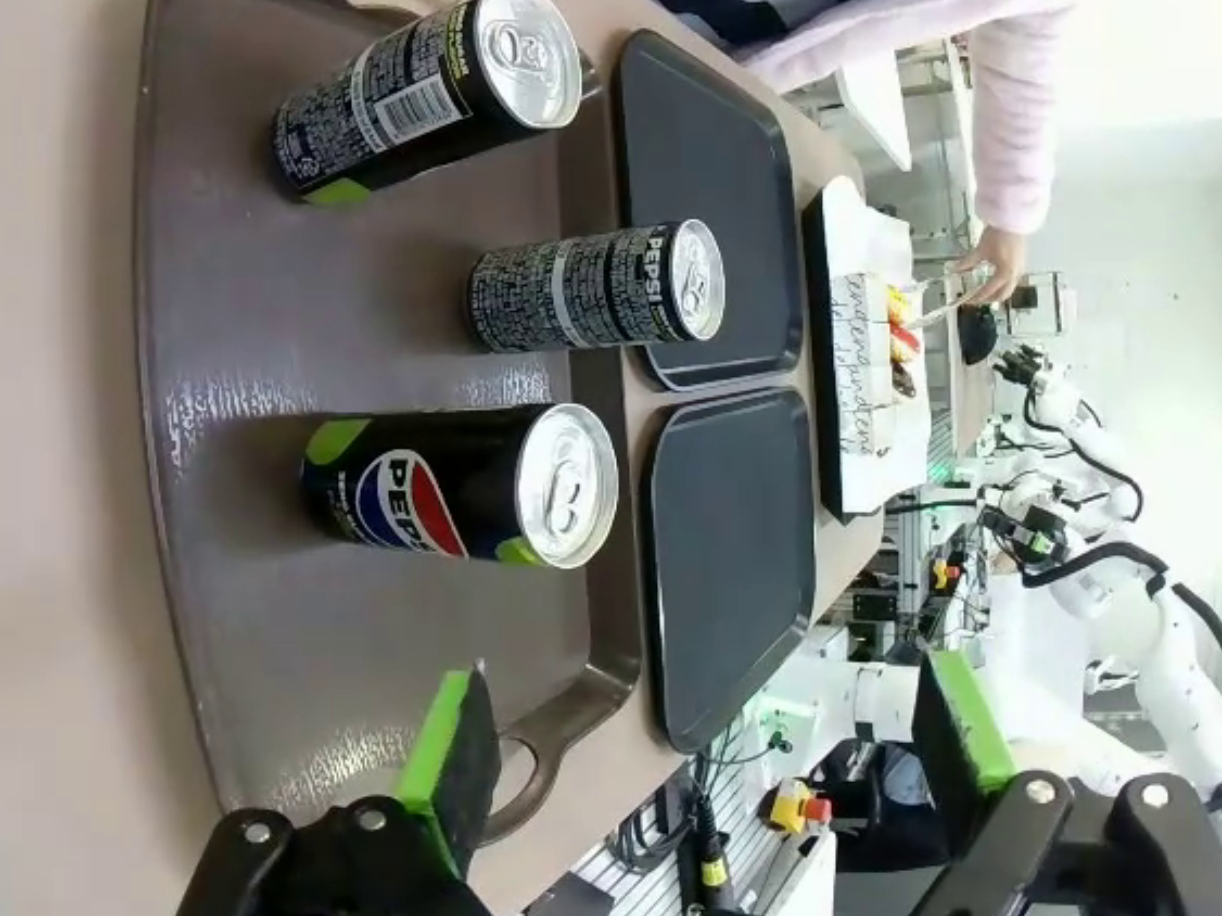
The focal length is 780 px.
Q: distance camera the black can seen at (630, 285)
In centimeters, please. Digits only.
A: 31.0
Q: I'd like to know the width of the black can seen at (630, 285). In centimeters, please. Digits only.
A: 4.7
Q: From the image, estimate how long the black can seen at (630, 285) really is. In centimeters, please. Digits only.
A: 11.8
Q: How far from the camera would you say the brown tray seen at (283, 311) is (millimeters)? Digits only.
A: 272
